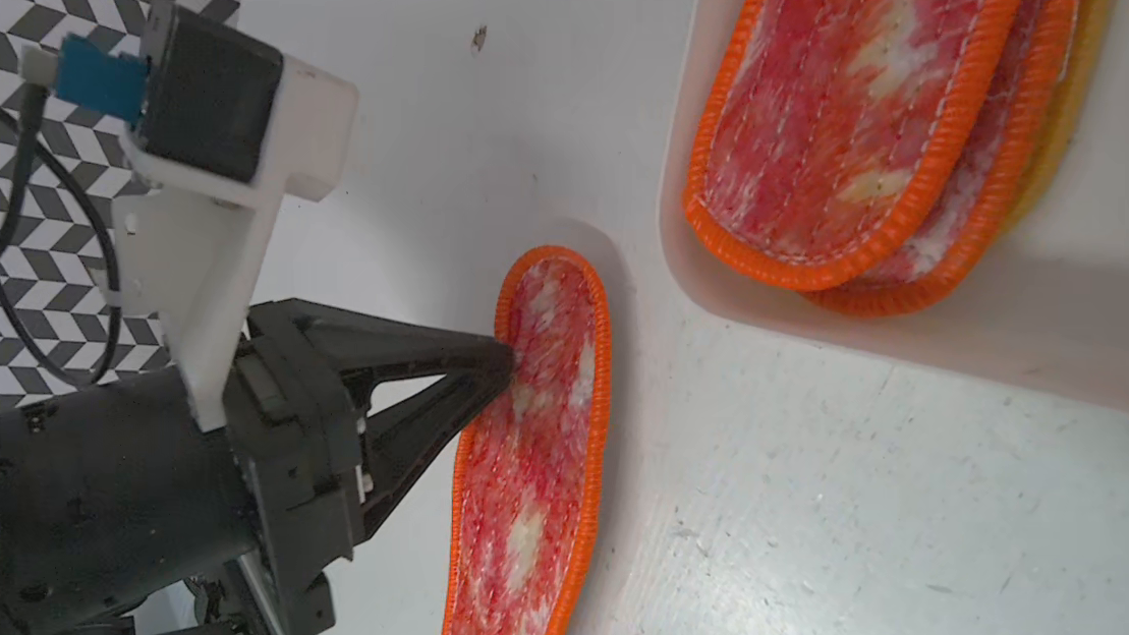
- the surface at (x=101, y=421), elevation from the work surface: 14 cm
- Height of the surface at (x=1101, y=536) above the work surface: 0 cm
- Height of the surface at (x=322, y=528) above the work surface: 10 cm
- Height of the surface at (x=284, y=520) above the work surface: 11 cm
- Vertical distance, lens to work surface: 19 cm
